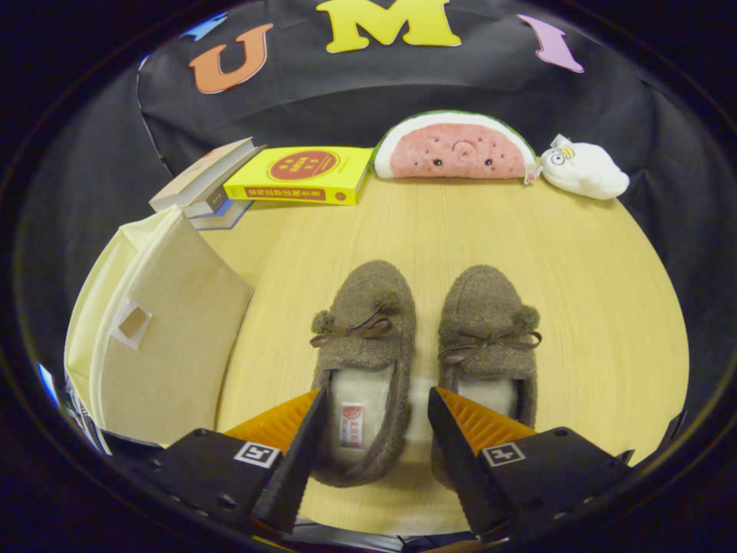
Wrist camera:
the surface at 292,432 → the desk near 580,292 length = 35 cm
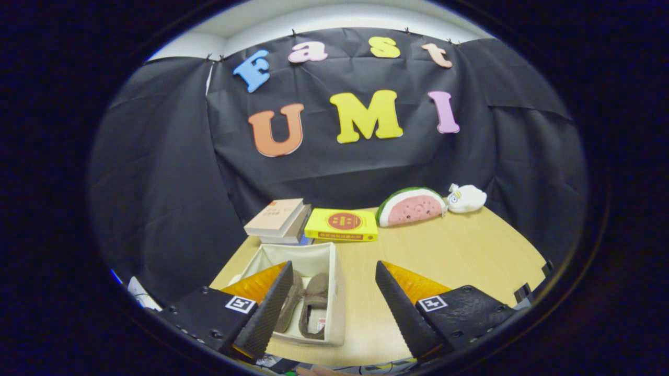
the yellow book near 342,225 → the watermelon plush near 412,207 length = 28 cm
